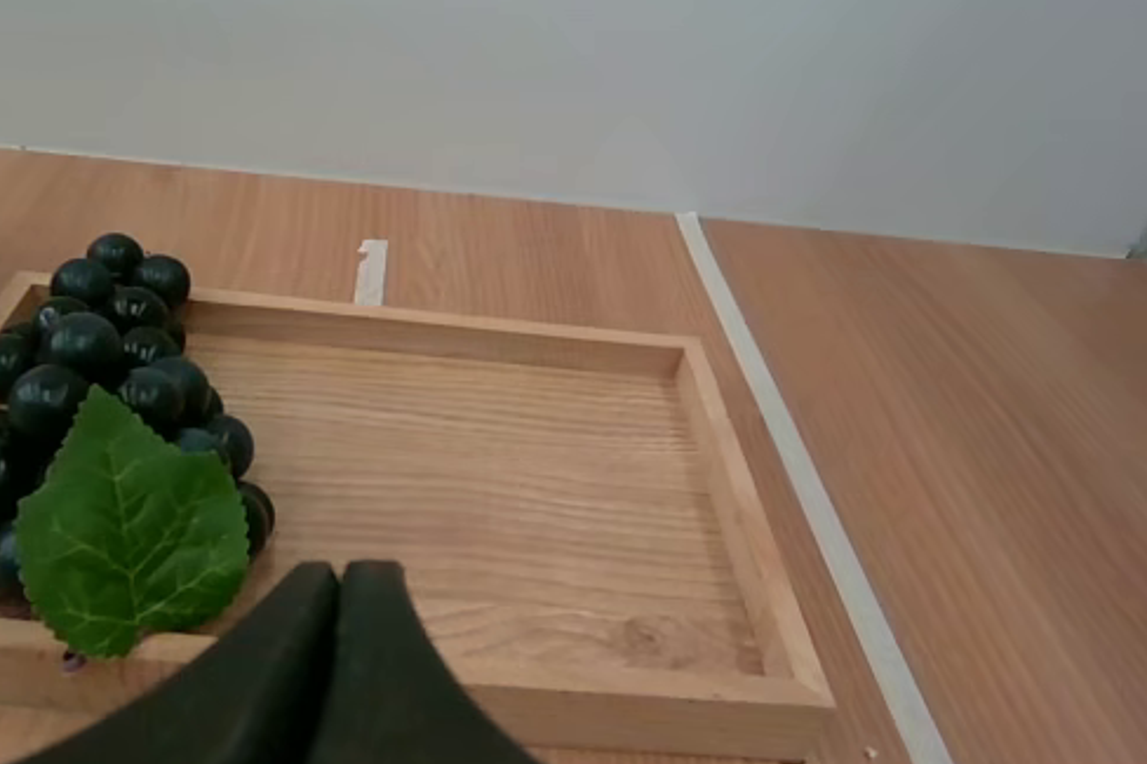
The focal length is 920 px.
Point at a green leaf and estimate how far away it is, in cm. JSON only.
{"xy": [132, 530], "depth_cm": 21.7}
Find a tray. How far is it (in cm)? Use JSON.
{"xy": [551, 473], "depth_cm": 30.7}
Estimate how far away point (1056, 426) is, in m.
0.376
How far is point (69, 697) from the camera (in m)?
0.226
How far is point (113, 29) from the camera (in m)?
0.438
